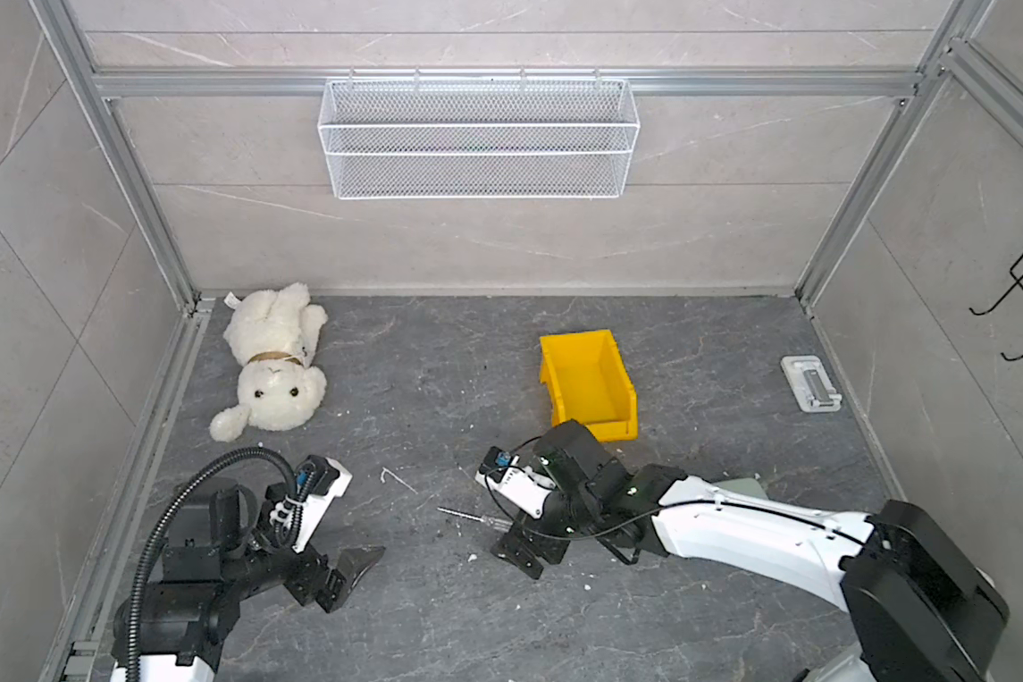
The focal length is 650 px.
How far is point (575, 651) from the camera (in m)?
0.831
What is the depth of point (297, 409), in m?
1.011
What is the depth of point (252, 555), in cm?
62.7
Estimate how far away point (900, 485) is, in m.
1.036
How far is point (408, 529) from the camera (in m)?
0.938
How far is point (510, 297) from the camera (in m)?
1.240
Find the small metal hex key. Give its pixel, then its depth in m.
(399, 479), 0.988 m
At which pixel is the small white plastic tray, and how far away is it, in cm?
(806, 375), 109.9 cm
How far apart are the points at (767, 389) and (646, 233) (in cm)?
34.0
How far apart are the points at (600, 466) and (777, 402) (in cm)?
54.9
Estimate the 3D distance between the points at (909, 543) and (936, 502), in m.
0.561
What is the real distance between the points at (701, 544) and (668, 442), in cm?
45.6
